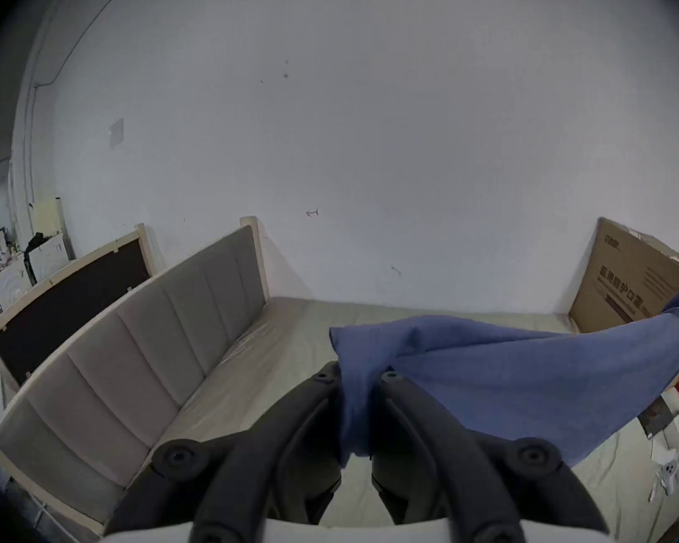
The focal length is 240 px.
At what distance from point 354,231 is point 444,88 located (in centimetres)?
62.8

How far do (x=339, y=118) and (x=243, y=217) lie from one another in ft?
1.835

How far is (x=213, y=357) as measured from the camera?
709 mm

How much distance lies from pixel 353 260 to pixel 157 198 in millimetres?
1140

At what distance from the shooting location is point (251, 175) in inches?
34.89

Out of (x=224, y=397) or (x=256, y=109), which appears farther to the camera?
(x=256, y=109)

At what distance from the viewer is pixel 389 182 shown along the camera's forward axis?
789mm

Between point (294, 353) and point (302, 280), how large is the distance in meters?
0.366

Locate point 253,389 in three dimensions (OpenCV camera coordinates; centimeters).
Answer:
(-26.3, 35.4, 63.6)

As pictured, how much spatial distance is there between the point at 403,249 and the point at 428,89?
0.596 meters

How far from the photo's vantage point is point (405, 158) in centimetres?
73.8

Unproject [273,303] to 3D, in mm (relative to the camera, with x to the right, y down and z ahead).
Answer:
(-304, 145, 1066)

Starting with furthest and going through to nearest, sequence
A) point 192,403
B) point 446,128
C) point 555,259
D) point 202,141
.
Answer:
point 202,141
point 555,259
point 446,128
point 192,403

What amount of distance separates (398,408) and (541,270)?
3.583ft

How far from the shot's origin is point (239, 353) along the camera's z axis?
772mm

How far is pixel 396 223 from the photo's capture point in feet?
2.784

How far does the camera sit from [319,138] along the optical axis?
30.29 inches

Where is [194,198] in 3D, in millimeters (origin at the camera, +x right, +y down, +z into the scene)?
(-708, -349, 990)

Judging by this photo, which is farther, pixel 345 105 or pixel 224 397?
pixel 345 105

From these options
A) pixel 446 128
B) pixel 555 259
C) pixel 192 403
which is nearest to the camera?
pixel 192 403

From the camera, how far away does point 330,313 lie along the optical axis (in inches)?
38.38

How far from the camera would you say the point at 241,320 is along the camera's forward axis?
34.32 inches

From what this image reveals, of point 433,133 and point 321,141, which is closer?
point 433,133
